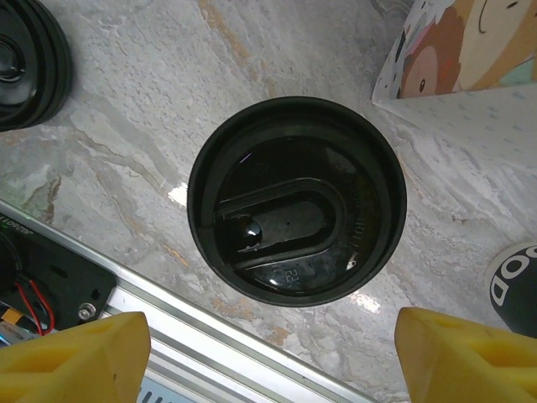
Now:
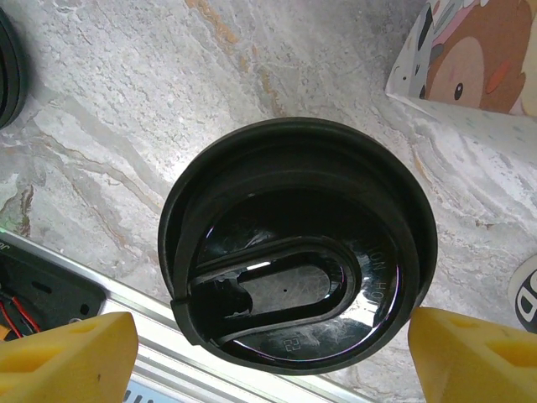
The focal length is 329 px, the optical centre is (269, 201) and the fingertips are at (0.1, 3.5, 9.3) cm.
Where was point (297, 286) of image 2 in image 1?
[298, 220]
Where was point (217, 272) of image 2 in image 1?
[236, 207]
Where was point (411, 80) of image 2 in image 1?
[390, 86]
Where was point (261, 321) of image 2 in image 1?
[268, 252]
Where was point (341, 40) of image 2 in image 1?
[335, 58]
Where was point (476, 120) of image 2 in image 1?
[436, 108]
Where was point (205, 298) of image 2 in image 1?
[224, 231]
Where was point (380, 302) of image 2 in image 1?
[361, 238]
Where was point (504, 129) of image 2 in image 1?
[455, 111]
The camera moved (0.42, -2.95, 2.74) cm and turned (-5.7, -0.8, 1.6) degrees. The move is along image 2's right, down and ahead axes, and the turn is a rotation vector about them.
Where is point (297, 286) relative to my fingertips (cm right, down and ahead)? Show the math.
Same point in image 1: (298, 220)
Lens distortion: small
Without the rotation = (298, 220) rotated by (5.7, 0.8, -1.6) degrees = (303, 186)
Parallax in y = 186 − 286 = -100 px
Pixels from centre = 186 − 201 = -15 px
Depth = (focal length × move down − pixels from centre × move ahead) / parallax = (329 × (-2.95) − (-15) × 2.74) / (-100) = (-970.55 − (-41.1)) / (-100) = -929.45 / (-100) = 9.3 cm
Right of the camera = (x − centre x) × depth / focal length = (297 − 269) × 9.3 / 329 = 0.8 cm
Down from the camera = (y − centre y) × depth / focal length = (286 − 201) × 9.3 / 329 = 2.4 cm
From the fingertips = (right, down, depth) − fingertips = (0.8, 2.4, 9.3) − (0.1, 3.5, 9.3) = (0.7, -1.1, 0.0) cm
Between the fingers? maybe
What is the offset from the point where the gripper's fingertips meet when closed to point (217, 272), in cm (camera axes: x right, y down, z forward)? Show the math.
Same point in image 1: (236, 207)
Lens distortion: small
Without the rotation = (236, 207) rotated by (5.7, 0.8, -1.6) degrees = (240, 175)
Parallax in y = 175 − 272 = -97 px
Pixels from centre = 175 − 201 = -26 px
Depth = (focal length × move down − pixels from centre × move ahead) / parallax = (329 × (-2.95) − (-26) × 2.74) / (-97) = (-970.55 − (-71.24)) / (-97) = -899.31 / (-97) = 9.3 cm
Right of the camera = (x − centre x) × depth / focal length = (217 − 269) × 9.3 / 329 = -1.5 cm
Down from the camera = (y − centre y) × depth / focal length = (272 − 201) × 9.3 / 329 = 2.0 cm
From the fingertips = (right, down, depth) − fingertips = (-1.5, 2.0, 9.3) − (0.1, 3.5, 9.3) = (-1.6, -1.5, 0.0) cm
Between the fingers? maybe
